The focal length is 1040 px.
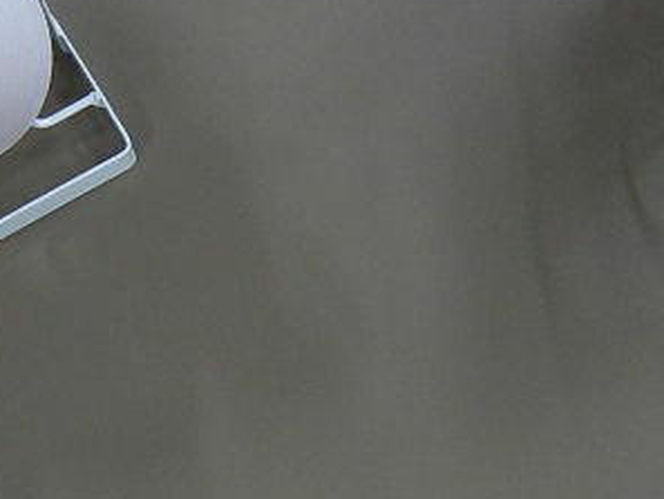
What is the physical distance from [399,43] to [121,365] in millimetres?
174

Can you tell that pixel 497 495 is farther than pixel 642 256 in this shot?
No

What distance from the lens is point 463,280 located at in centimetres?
41.7

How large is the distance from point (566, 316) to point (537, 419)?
44mm

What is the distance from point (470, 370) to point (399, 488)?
0.055 meters

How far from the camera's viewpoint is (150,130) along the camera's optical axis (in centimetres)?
42.8

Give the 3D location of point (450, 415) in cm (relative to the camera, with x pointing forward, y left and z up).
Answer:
(40.1, -4.6, -6.5)

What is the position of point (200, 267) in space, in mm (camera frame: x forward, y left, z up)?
(414, 52, -7)

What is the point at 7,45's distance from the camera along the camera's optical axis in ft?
0.990

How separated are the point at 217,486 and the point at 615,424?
0.518ft

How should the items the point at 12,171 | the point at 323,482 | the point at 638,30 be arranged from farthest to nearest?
the point at 638,30 > the point at 12,171 > the point at 323,482

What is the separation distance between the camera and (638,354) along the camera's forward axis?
0.412m

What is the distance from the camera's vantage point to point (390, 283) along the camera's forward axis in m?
0.415

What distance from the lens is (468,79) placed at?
44.0 centimetres

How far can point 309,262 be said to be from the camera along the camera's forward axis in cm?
41.6

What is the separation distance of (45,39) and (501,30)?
19.5cm

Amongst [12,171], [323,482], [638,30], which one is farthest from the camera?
[638,30]

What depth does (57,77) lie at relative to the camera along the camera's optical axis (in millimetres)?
430

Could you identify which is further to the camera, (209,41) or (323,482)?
(209,41)

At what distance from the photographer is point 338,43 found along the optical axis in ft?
1.449

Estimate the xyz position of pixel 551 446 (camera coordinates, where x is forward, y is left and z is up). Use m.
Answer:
(0.400, -0.086, -0.077)

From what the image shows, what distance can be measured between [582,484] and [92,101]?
0.243m
